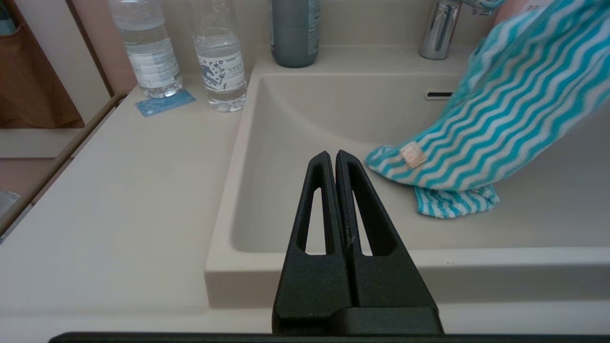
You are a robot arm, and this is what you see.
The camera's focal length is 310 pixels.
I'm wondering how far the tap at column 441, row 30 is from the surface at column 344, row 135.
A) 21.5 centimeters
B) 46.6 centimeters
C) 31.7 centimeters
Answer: A)
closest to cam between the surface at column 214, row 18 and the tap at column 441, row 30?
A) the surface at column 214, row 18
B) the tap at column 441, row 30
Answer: A)
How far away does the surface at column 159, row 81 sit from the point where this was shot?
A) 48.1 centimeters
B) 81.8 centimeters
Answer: A)
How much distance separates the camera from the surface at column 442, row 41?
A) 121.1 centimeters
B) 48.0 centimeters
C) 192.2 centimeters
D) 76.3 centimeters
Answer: B)
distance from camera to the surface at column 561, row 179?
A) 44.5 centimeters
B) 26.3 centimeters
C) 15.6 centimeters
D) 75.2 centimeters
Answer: A)
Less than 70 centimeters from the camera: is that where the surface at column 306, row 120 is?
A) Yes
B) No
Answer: A)
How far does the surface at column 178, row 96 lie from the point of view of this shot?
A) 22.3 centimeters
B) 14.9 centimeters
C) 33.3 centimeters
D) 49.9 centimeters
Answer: D)
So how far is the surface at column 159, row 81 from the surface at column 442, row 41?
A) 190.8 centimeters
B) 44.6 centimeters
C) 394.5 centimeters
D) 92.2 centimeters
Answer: B)
